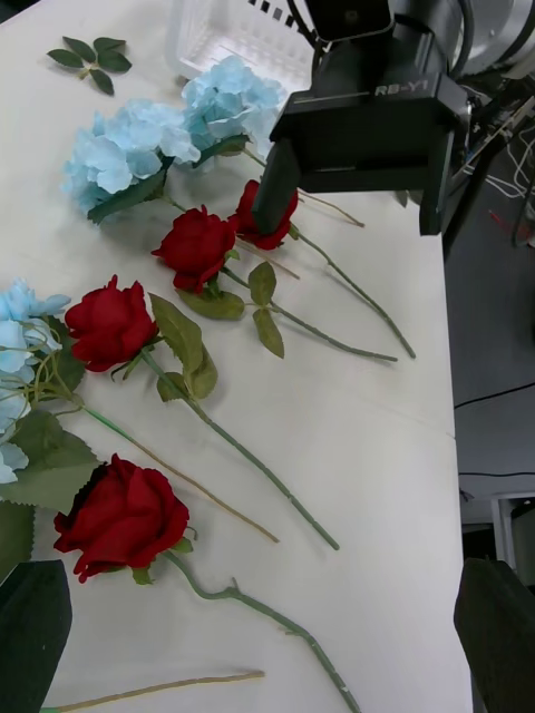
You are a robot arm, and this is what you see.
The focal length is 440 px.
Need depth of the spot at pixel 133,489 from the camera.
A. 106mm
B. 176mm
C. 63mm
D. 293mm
D
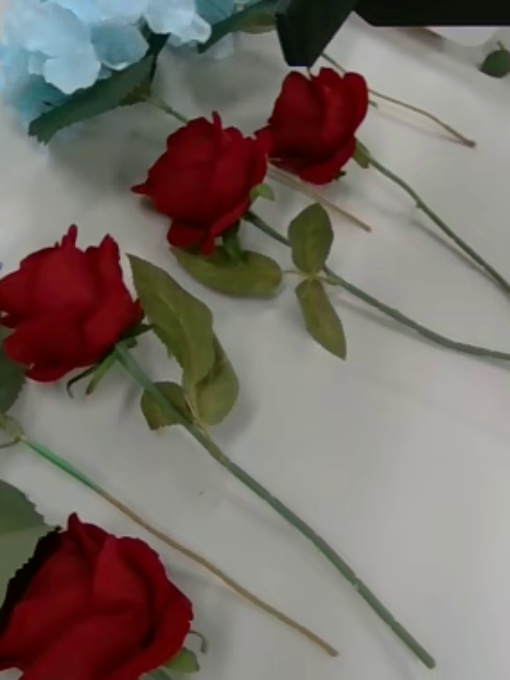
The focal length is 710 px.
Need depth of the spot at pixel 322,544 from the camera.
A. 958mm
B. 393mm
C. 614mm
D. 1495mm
B
